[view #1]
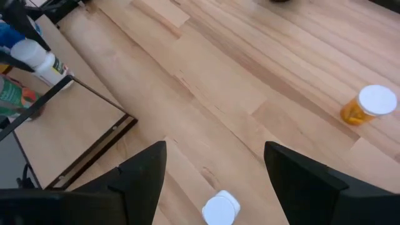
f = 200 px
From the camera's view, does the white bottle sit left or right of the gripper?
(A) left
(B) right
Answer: (A)
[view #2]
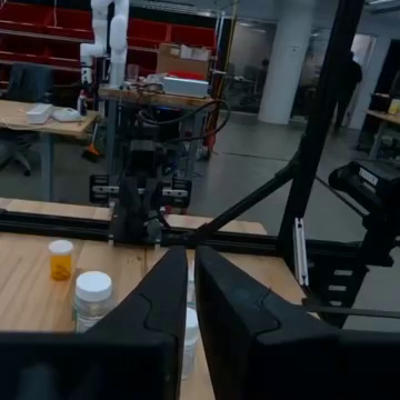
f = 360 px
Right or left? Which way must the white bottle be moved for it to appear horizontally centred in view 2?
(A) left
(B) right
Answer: (B)
